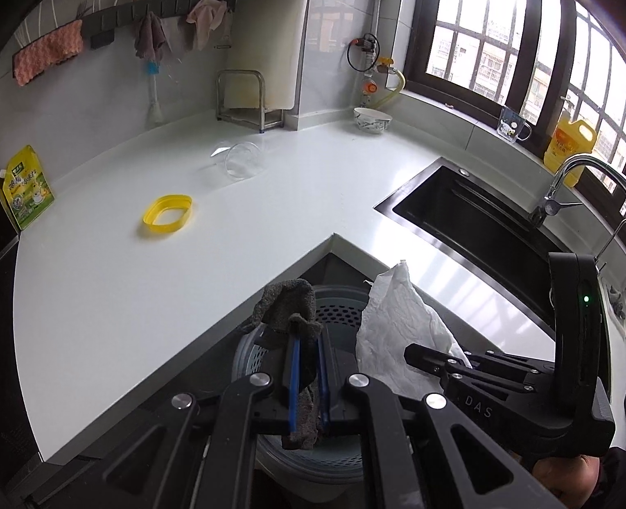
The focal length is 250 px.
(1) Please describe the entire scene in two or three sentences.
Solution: A white countertop curves around the corner of a kitchen, with a dark sink set into it beneath barred windows. Various items rest on or near the counter, including a yellow ring-shaped object, a clear container, a bowl, a metal rack and a yellow pouch, while cloths hang from a rail on the wall. In the foreground, a black gripper is positioned over a grey perforated basket, and a second black device is held by a hand at the right.
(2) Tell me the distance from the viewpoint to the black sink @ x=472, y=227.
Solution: Approx. 619 mm
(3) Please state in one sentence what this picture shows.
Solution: The picture shows a kitchen corner with a white counter and a dark sink, viewed from above a black gripper that is positioned over a grey perforated basket.
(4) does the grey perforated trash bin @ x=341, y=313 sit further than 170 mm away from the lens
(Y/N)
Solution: Y
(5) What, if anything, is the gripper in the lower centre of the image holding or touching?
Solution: A dark grey cloth.
